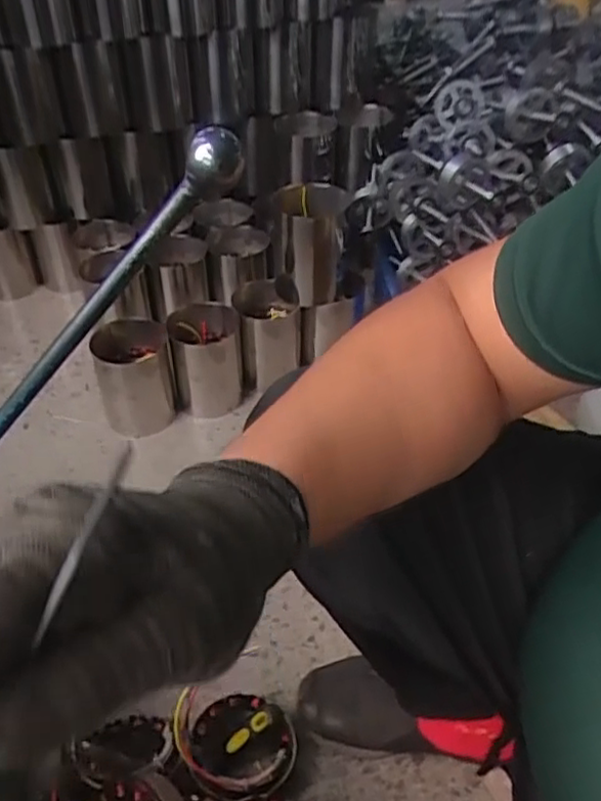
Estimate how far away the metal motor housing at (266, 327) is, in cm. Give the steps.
Edges: (249, 282), (266, 389)
Real size ≈ 19.5 cm
Apparent size = sqrt((266 - 249)^2 + (389 - 282)^2) = 108 px
Focal length ≈ 680 px
Distance from the camera = focal length * real size / apparent size = 680 * 19.5 / 108 = 122.8 cm
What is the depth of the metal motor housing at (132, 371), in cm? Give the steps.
Edges: (122, 318), (149, 435)
Real size ≈ 20.2 cm
Apparent size = sqrt((149 - 122)^2 + (435 - 318)^2) = 120 px
Distance from the camera = focal length * real size / apparent size = 680 * 20.2 / 120 = 114.5 cm
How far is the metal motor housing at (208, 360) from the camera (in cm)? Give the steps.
Edges: (197, 303), (219, 417)
Real size ≈ 20.2 cm
Apparent size = sqrt((219 - 197)^2 + (417 - 303)^2) = 116 px
Distance from the camera = focal length * real size / apparent size = 680 * 20.2 / 116 = 118.4 cm
